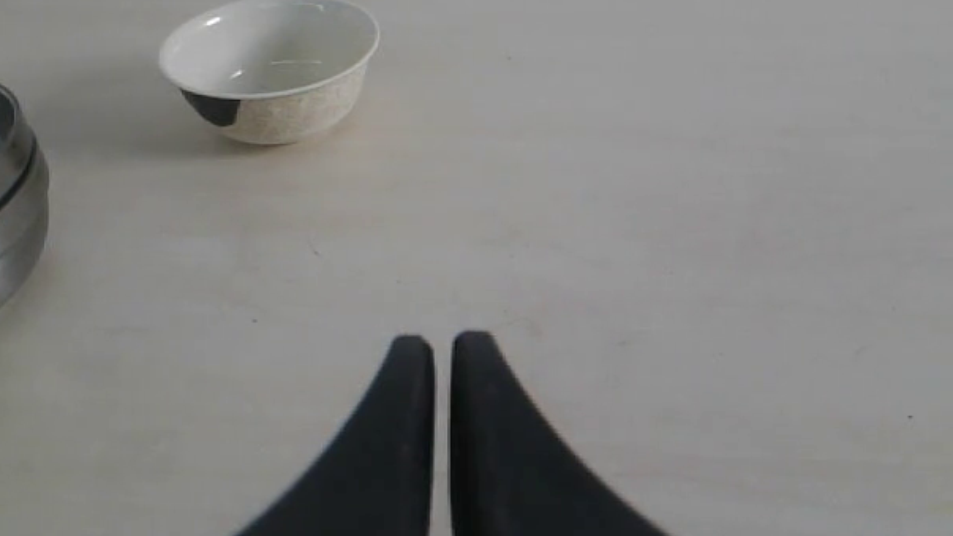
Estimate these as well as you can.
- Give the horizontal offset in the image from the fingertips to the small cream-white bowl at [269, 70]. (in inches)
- Roughly 4.3 inches to the left for the small cream-white bowl at [269, 70].
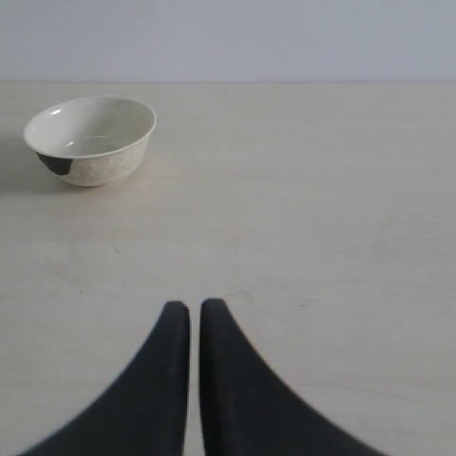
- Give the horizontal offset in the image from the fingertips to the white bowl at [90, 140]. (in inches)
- Roughly 4.3 inches to the left for the white bowl at [90, 140].
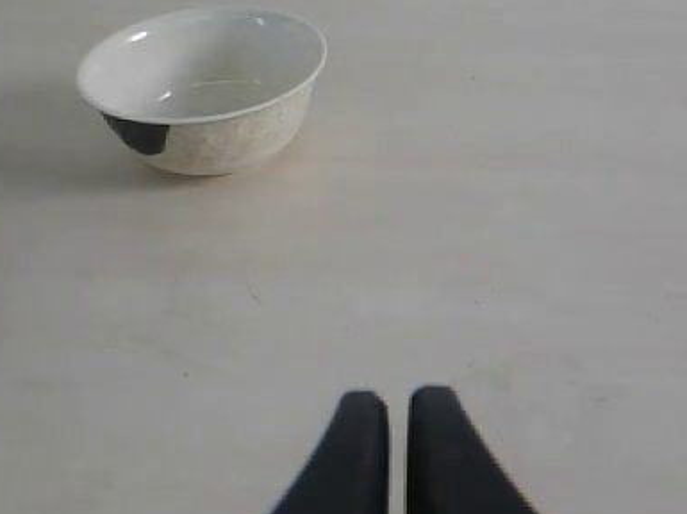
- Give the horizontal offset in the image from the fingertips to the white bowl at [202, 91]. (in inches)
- Roughly 4.3 inches to the left for the white bowl at [202, 91].
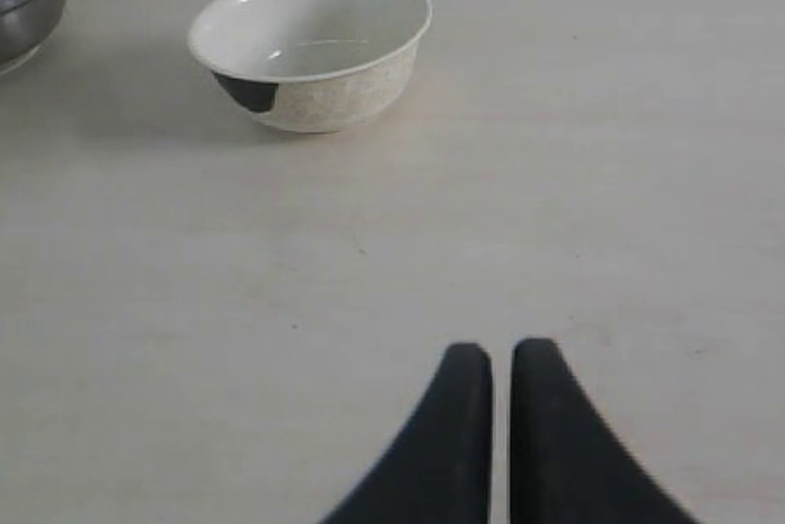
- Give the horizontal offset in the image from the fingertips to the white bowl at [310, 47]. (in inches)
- Roughly 4.3 inches to the left for the white bowl at [310, 47].
